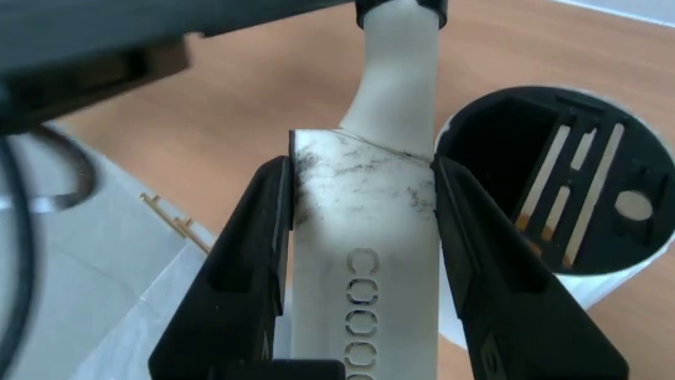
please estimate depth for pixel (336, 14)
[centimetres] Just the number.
76.1

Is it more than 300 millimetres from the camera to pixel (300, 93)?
Yes.

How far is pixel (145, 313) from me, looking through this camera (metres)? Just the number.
1.290

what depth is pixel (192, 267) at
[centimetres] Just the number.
132.5

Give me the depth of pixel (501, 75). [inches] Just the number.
23.9

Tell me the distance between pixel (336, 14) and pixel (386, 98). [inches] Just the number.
27.6

